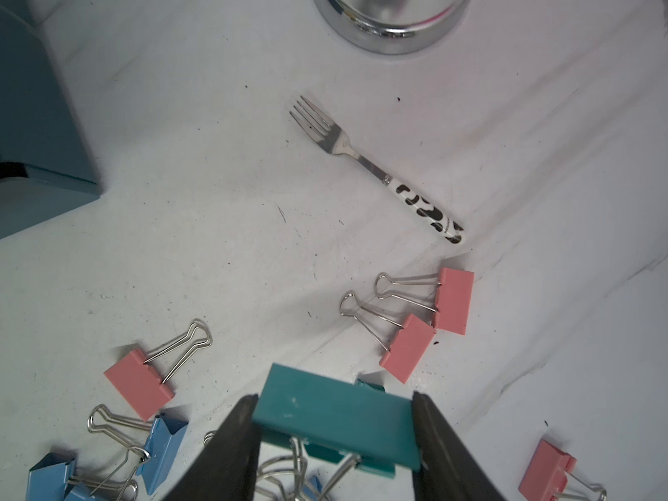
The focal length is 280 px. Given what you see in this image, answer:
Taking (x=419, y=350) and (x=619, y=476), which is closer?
(x=419, y=350)

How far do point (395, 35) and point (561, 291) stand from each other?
0.838 feet

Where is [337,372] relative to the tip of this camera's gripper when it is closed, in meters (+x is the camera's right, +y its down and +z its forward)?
(0.002, 0.049, 0.150)

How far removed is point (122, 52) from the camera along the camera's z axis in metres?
0.235

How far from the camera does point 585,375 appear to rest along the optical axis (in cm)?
25.5

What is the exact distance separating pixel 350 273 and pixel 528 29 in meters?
0.257

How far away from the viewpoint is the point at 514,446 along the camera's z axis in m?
0.253

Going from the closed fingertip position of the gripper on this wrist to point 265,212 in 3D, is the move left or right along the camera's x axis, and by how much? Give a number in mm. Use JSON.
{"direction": "left", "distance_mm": 60}

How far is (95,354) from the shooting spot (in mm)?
237

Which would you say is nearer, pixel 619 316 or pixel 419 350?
pixel 419 350

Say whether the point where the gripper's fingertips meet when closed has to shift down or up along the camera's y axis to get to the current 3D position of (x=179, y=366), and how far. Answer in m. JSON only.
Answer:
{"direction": "down", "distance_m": 0.041}

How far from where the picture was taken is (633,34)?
253 mm

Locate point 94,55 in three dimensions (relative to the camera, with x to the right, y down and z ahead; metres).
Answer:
(-0.200, -0.152, 0.234)

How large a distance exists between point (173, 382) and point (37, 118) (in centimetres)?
20.7

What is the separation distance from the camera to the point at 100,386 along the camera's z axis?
0.237 meters

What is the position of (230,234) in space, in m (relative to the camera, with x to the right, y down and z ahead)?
(-0.089, -0.013, 0.241)

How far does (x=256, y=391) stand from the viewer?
242 mm

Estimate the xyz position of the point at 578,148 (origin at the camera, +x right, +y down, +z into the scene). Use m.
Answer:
(0.220, -0.086, 0.252)

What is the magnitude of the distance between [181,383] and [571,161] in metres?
0.388

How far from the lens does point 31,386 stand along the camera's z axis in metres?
0.235

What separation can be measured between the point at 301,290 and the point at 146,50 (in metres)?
0.230

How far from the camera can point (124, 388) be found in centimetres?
22.6

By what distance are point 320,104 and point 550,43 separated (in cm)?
21.3

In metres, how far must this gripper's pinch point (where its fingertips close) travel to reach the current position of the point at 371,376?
0.163

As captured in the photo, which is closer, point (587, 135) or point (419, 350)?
point (419, 350)
